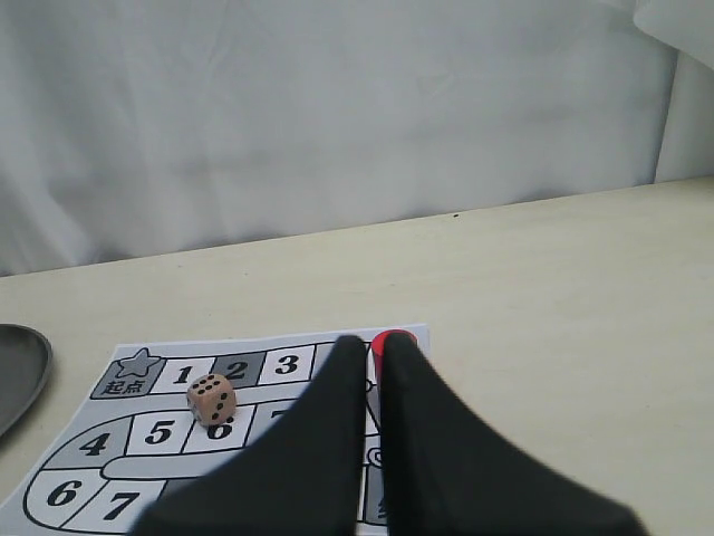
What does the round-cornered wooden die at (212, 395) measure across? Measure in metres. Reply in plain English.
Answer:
The breadth of the round-cornered wooden die at (212, 395) is about 0.035 m.
